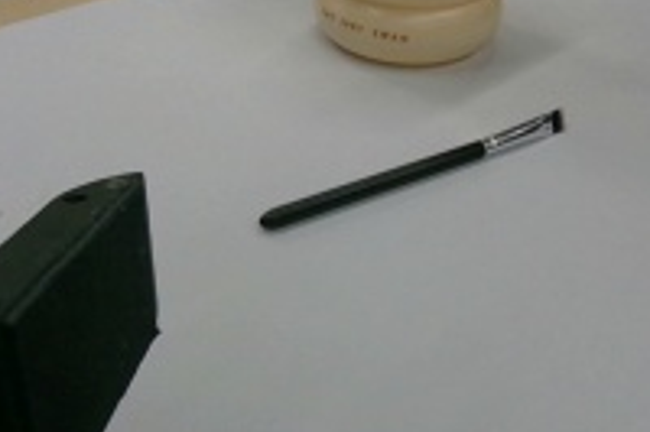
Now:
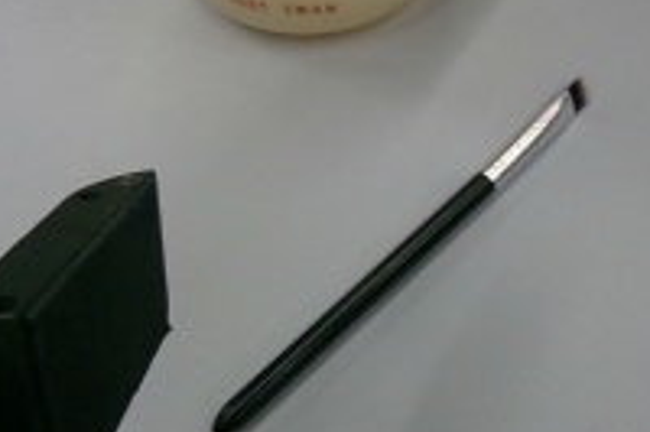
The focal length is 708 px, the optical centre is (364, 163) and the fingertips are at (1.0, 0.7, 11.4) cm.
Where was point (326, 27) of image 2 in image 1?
[398, 57]
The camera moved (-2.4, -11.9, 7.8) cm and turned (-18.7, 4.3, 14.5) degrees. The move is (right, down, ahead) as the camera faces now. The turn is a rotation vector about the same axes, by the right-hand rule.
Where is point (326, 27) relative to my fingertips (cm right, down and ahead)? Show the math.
Match in image 1: (398, 57)
Lens distortion: small
Without the rotation = (398, 57) rotated by (18.7, -4.3, -14.5) degrees = (283, -198)
Parallax in y = -198 - 27 = -225 px
Pixels from centre = -198 - 163 = -361 px
Depth = (focal length · move down - pixels from centre · move ahead) / parallax = (708 · (-11.9) - (-361) · 7.8) / (-225) = (-8425.2 - (-2815.8)) / (-225) = -5609.4 / (-225) = 24.9 cm
Right of the camera = (x - centre x) · depth / focal length = (326 - 364) · 24.9 / 708 = -1.3 cm
Down from the camera = (y - centre y) · depth / focal length = (27 - 163) · 24.9 / 708 = -4.8 cm
From the fingertips = (right, down, depth) - fingertips = (-1.3, -4.8, 24.9) - (1.0, 0.7, 11.4) = (-2.3, -5.5, 13.5) cm
Between the fingers? no
